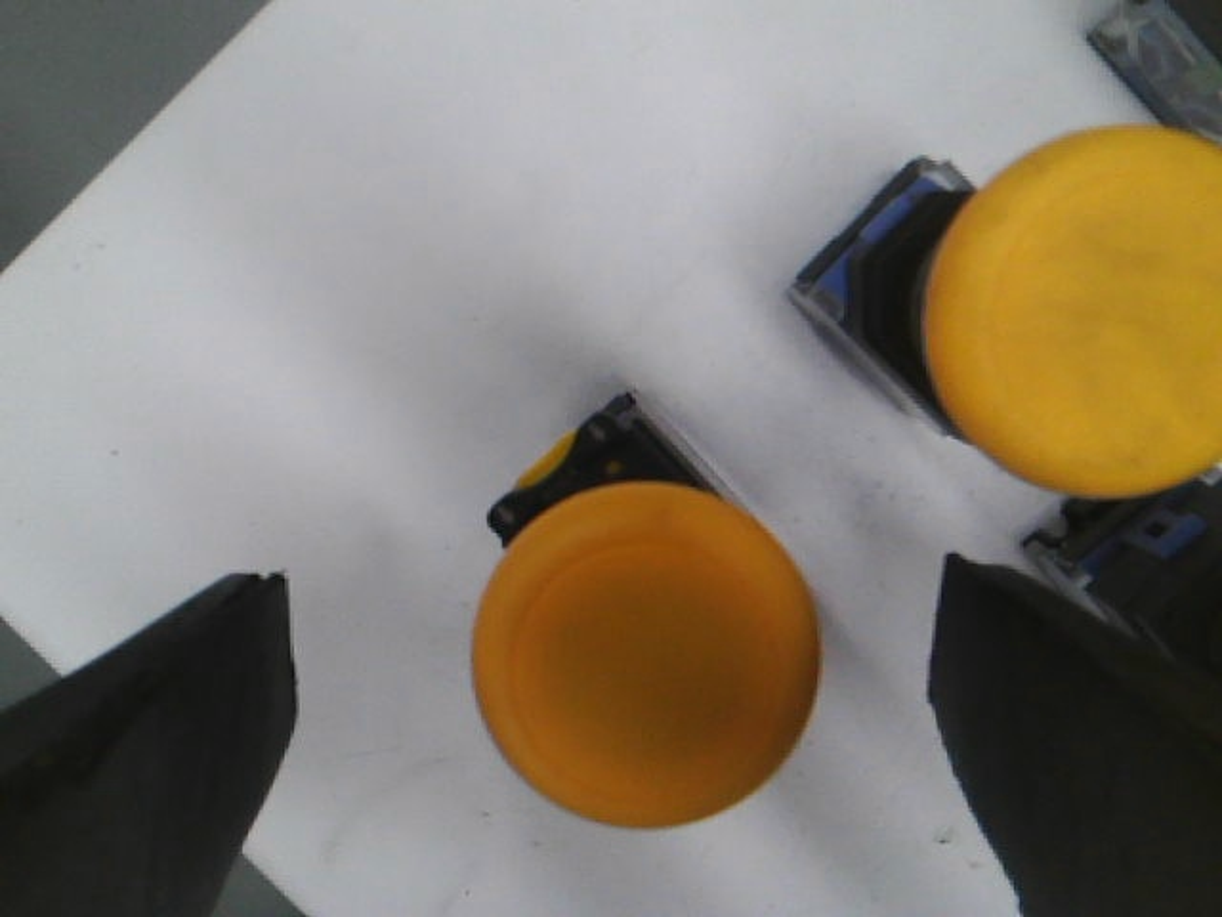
Checking: how far is the yellow button at pixel (x=646, y=650) from my camera right now?
[a] 101mm
[b] 191mm
-> [a]
How much jaw opening does the yellow button at pixel (x=646, y=650) require?
[a] 186mm
[b] 64mm
[c] 109mm
[d] 37mm
-> [d]
